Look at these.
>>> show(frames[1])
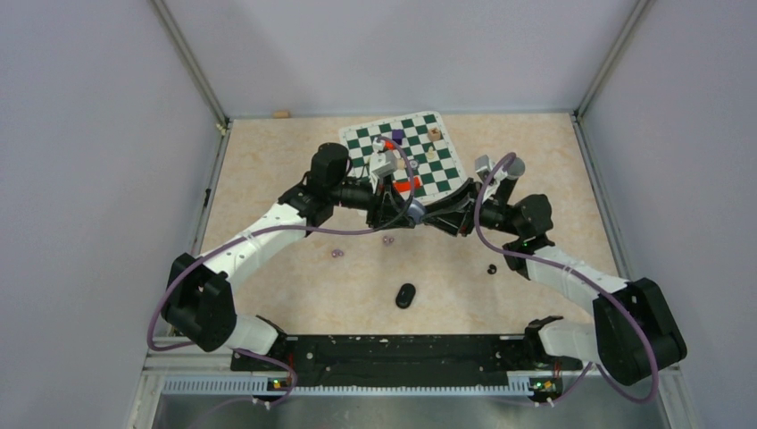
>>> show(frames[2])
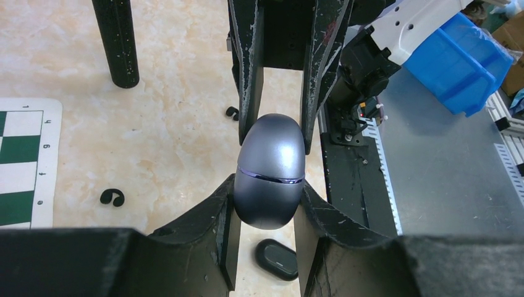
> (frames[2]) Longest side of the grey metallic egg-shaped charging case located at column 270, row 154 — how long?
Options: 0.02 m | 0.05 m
0.05 m
